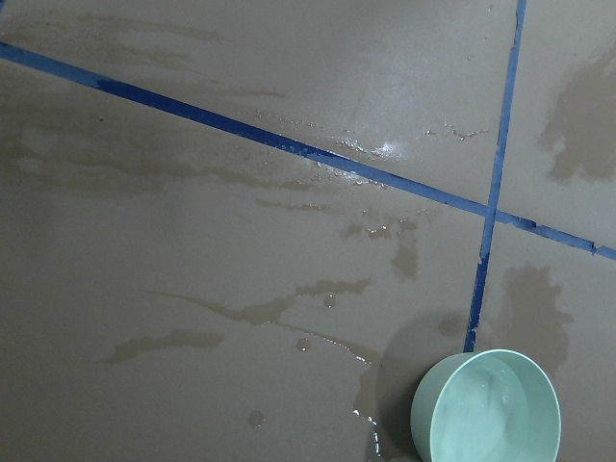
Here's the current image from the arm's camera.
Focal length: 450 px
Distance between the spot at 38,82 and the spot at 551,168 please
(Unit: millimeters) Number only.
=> 422
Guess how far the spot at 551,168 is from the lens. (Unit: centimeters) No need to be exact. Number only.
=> 42
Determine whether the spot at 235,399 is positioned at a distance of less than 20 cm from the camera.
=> no
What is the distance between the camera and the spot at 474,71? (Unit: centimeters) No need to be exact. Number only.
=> 40
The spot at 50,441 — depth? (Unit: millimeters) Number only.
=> 271
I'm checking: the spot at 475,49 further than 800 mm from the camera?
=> no
